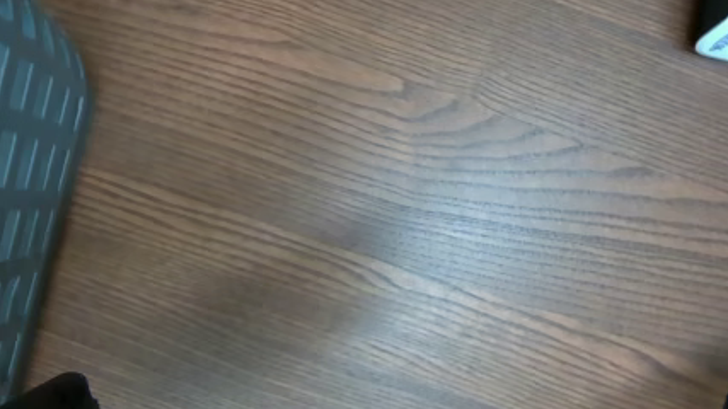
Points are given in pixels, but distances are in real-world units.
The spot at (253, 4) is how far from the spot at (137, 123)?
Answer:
About 0.111m.
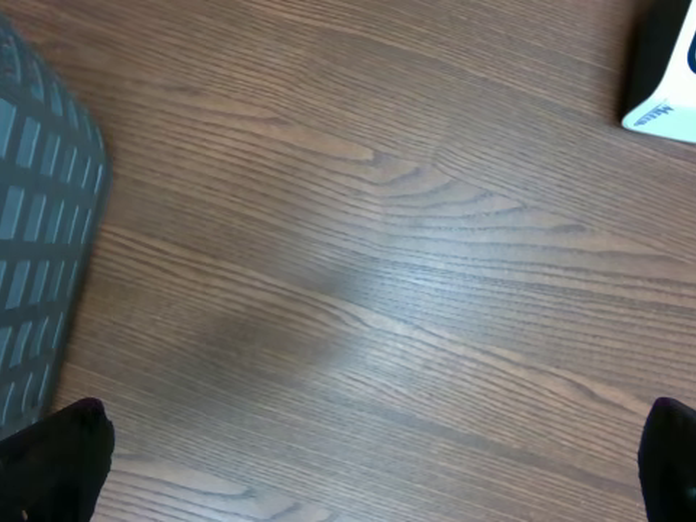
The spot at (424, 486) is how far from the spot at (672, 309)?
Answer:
About 0.256m.
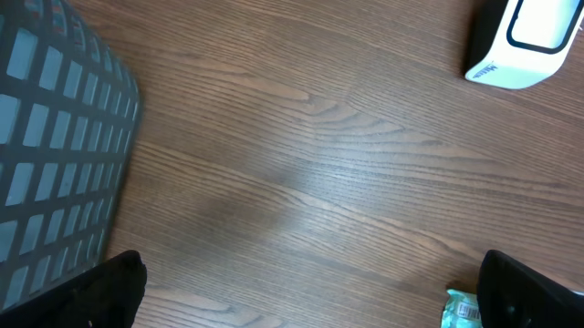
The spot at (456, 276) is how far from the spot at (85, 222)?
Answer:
About 0.433m.
